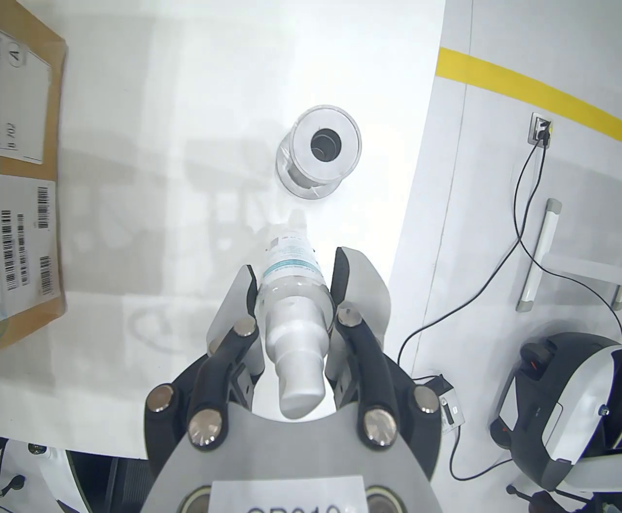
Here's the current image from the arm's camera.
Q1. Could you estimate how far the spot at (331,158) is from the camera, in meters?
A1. Approximately 0.152 meters

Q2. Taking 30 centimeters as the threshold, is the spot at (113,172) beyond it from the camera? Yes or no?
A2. No

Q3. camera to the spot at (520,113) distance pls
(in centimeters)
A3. Approximately 79.7 centimeters

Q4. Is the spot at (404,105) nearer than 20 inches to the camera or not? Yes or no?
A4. Yes

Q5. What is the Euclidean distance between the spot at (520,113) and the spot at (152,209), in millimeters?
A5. Approximately 1221 millimeters

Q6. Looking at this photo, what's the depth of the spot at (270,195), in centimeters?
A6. Approximately 21.0 centimeters

